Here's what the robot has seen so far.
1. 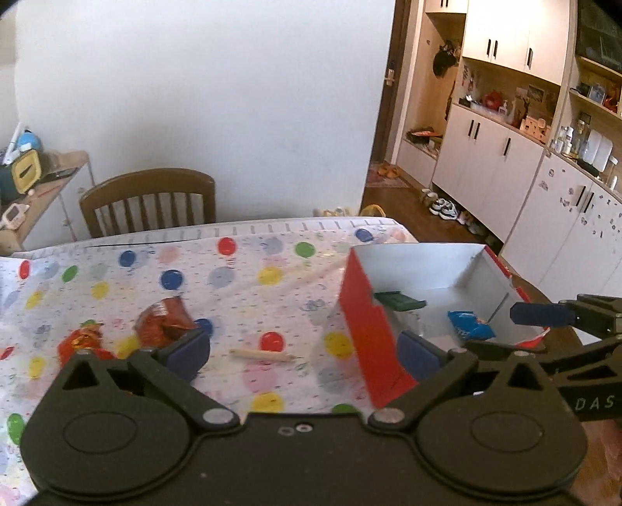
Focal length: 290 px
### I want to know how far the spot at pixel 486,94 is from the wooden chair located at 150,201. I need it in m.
About 2.654m.

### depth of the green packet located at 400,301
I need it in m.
About 0.450m.

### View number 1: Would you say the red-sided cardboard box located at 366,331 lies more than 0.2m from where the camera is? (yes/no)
Yes.

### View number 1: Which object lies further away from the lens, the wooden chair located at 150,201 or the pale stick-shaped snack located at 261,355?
The wooden chair.

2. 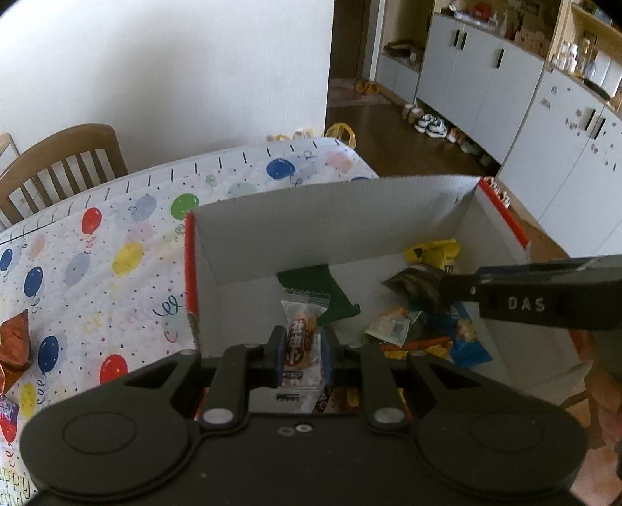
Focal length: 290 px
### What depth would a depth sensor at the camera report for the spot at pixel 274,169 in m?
About 0.389m.

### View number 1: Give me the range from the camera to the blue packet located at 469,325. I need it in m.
About 0.412m.

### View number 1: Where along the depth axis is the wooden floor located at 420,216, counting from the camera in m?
About 2.291m.

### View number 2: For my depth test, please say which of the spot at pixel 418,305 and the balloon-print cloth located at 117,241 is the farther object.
The balloon-print cloth located at 117,241.

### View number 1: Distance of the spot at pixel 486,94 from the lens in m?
About 1.842m.

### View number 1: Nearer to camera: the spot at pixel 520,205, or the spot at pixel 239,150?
The spot at pixel 239,150.

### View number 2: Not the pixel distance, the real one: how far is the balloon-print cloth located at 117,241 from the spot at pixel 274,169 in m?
About 0.236m.

